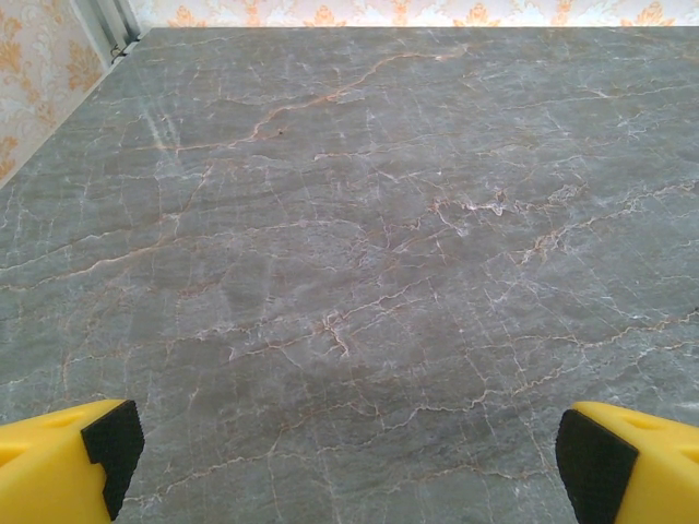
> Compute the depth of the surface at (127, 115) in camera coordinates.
12.2 inches
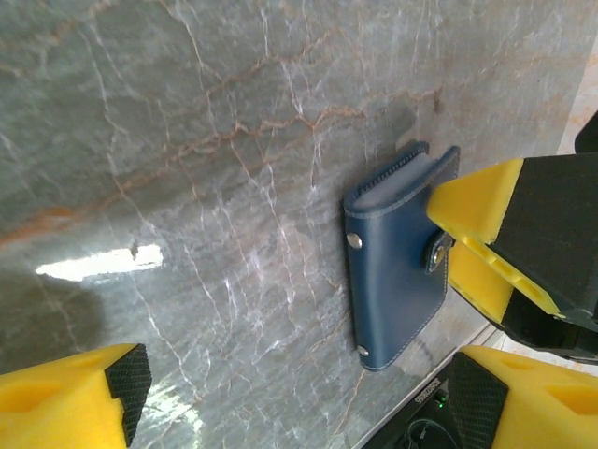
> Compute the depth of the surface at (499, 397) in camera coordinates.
2.9 inches
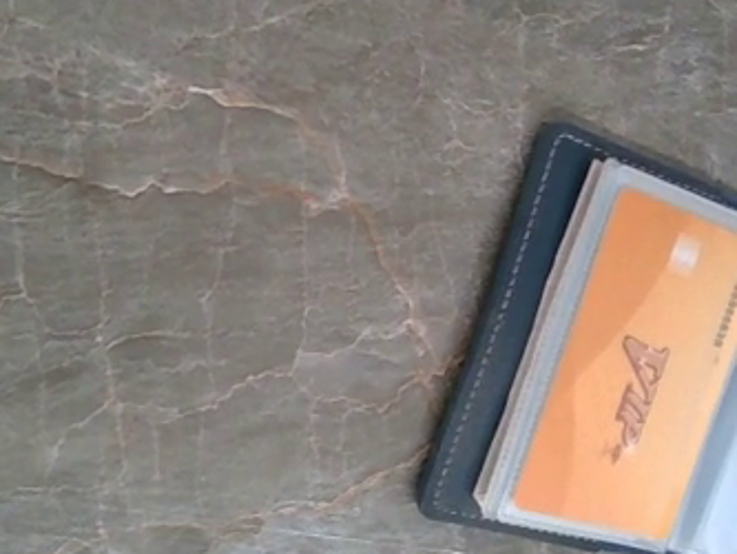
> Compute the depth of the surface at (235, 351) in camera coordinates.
7.8 inches
